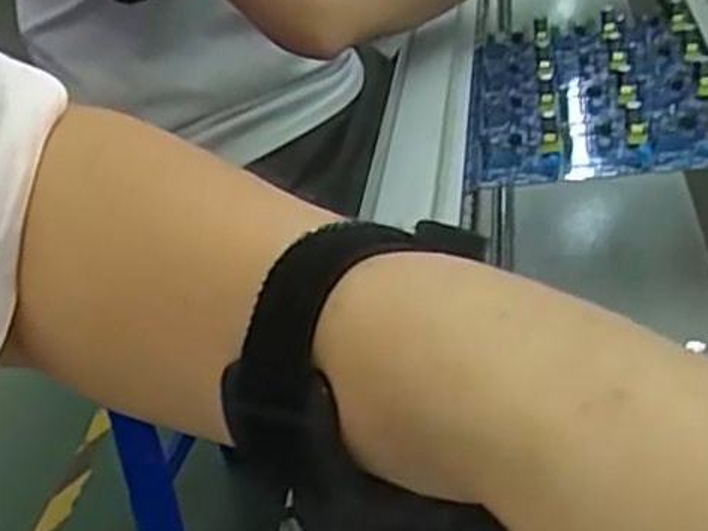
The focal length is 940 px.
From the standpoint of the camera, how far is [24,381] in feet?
4.372

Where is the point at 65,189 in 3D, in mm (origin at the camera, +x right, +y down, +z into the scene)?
(-82, -21, 269)

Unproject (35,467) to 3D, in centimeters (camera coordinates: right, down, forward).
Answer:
(-46.8, 29.7, 138.7)

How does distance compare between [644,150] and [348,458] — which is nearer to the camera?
[348,458]

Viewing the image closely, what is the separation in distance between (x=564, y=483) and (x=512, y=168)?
0.369 metres

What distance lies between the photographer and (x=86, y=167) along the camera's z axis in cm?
26.7

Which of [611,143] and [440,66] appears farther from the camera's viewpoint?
[440,66]

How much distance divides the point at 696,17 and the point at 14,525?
122.5 centimetres

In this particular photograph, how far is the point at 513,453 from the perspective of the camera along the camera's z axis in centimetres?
14.1

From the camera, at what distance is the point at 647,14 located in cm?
60.1

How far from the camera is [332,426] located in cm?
18.7

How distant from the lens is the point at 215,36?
2.579 feet

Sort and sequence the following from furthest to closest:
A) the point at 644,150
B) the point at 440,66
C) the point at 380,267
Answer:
the point at 440,66
the point at 644,150
the point at 380,267

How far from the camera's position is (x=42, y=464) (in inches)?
54.57

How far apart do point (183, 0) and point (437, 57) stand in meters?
0.234

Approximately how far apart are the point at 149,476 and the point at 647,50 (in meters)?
0.742

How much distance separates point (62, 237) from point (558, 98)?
333mm

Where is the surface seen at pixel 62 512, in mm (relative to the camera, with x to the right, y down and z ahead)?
(-439, 372, 1421)

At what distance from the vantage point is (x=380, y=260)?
186 millimetres

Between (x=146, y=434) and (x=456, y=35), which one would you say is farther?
(x=146, y=434)

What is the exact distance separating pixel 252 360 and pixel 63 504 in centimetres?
133.7

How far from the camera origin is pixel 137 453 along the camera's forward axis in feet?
3.489

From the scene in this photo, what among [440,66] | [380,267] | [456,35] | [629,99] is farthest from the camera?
[456,35]
